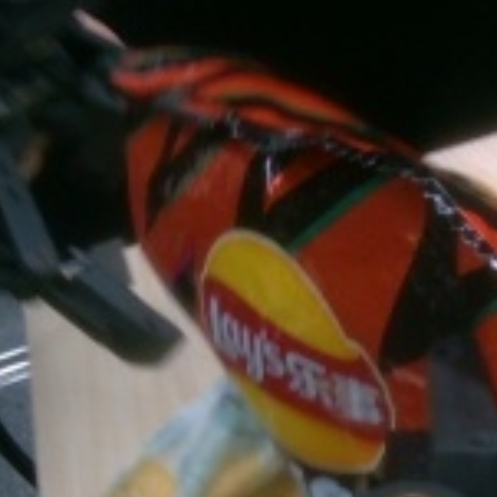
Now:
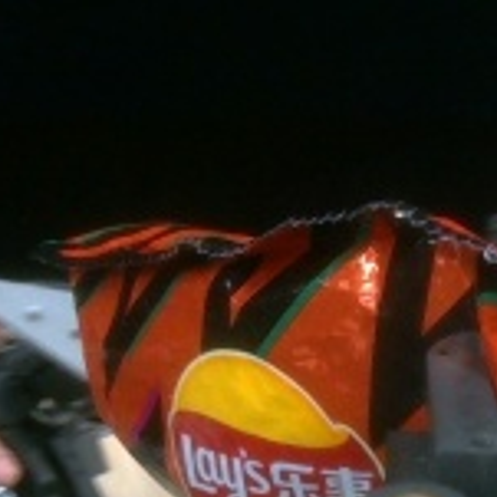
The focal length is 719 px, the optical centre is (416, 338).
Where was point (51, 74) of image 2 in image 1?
out of view
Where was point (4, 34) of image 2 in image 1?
out of view
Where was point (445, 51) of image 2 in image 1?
out of view
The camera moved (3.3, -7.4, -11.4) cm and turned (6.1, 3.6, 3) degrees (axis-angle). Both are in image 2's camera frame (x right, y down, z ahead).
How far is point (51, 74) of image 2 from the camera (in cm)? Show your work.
Match in image 1: out of view, so can't triangulate
Depth ≈ 101.0 cm
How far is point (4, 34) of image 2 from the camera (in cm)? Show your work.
Match in image 1: out of view, so can't triangulate
Depth ≈ 96.1 cm
